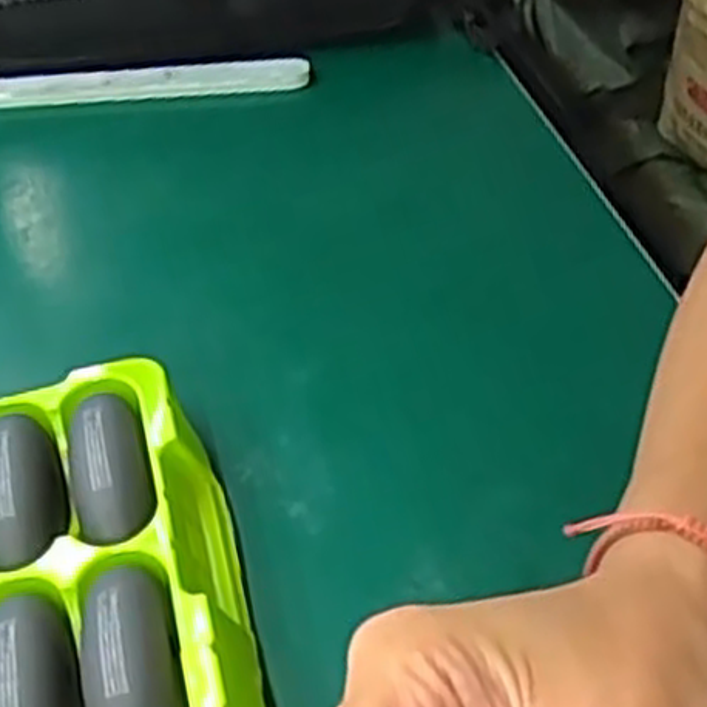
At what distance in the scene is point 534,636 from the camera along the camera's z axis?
233 mm

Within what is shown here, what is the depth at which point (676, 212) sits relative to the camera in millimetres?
1381

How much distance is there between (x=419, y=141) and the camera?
1.832 feet

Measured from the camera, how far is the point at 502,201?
51.4 cm

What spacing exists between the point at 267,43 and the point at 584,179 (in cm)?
19.8

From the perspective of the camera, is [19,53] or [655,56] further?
[655,56]

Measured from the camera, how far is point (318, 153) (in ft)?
1.807

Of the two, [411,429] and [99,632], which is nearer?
[99,632]

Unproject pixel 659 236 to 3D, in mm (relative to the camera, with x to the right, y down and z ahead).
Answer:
(362, -138, 1372)

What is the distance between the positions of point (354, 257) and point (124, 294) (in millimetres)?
101

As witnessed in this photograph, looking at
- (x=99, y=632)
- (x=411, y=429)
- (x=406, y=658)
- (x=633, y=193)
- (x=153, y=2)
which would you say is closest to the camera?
(x=406, y=658)

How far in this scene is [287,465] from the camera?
1.305 feet

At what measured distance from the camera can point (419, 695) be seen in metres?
0.217

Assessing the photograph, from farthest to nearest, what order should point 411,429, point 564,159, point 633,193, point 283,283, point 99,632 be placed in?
point 633,193 > point 564,159 > point 283,283 > point 411,429 > point 99,632

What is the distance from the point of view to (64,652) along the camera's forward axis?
32.3 centimetres

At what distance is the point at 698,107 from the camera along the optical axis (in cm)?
135.7

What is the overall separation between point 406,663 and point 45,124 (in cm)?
46.4

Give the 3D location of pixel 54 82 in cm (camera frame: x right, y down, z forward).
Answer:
(-16.1, -14.6, 60.3)

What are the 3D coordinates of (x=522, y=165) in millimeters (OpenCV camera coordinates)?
(78, -87, 531)

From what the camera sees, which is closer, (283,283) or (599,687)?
(599,687)

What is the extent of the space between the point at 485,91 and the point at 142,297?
0.222 metres

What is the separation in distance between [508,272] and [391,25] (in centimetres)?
20.2

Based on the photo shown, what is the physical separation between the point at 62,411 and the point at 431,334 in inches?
5.87
